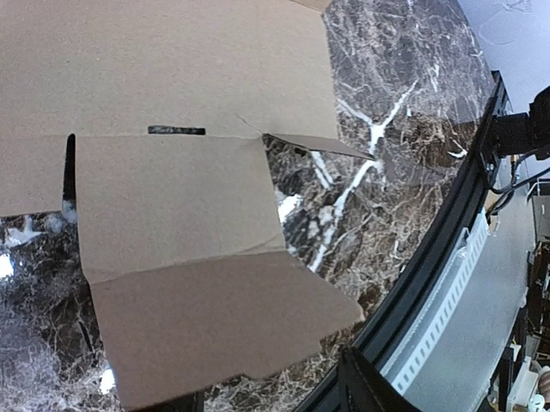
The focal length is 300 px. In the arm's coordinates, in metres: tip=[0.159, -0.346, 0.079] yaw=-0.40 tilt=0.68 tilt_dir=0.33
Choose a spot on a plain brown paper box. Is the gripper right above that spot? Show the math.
Plain brown paper box: pixel (203, 299)
Going straight down, the gripper lands at: (209, 309)
Gap right in the image ≈ -0.014 m
Gap up in the image ≈ 0.019 m
Image right, in the arm's axes = (cos(yaw), sin(yaw)) = (cos(-0.40), sin(-0.40)) = (0.921, -0.389)
Image up, in the arm's axes = (-sin(yaw), cos(yaw)) = (0.389, 0.921)
Move = gap right × image right + gap up × image up = -0.014 × (0.921, -0.389) + 0.019 × (0.389, 0.921) = (-0.006, 0.023) m
Goal = tip + move = (0.159, -0.346) + (-0.006, 0.023) = (0.153, -0.323) m
Distance to move = √((-0.006)² + 0.023²) = 0.024 m
Lined up (within 0.02 m)? 0.024 ≥ 0.02, so no
